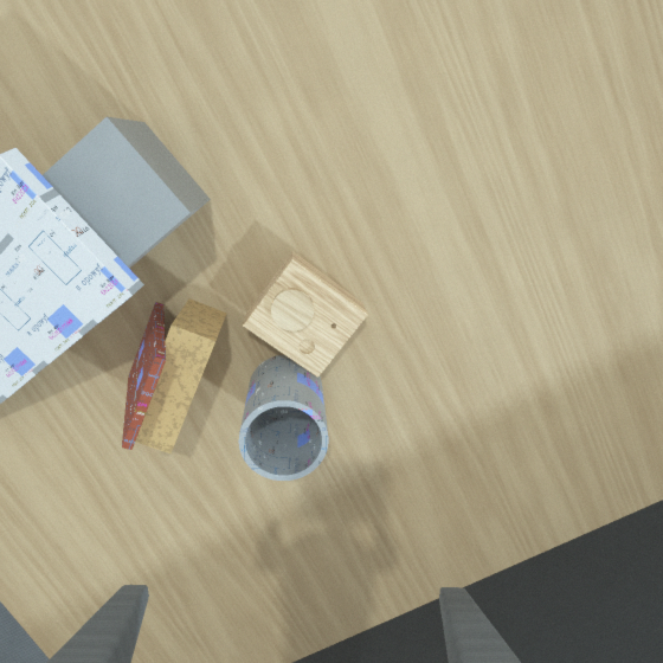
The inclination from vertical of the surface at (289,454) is 0 deg.
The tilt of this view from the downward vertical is 18 deg.
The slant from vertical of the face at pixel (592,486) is 90 deg.
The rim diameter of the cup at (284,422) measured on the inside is 56mm.
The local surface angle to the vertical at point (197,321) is 0 deg.
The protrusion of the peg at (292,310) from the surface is 8mm.
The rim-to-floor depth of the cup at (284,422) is 95mm.
